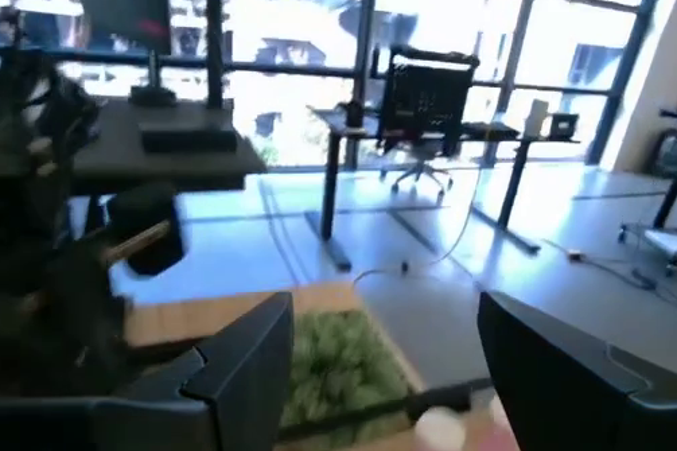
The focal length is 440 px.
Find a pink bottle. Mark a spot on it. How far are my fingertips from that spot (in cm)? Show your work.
Where the fingertips would meet: pixel (394, 308), depth ≈ 10.9 cm
Pink bottle: pixel (440, 428), depth ≈ 23.9 cm
Forward = object depth − fingertip depth = 23.9 − 10.9 = 13.0 cm
Right of the fingertips ≈ 3.8 cm
Down from the fingertips ≈ 8.8 cm
Total distance = √(forward² + right² + down²) = √(13.0² + 3.8² + 8.8²) = 16.2 cm
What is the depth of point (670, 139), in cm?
453.7
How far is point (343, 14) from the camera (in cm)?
341.8
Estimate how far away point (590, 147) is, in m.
4.837
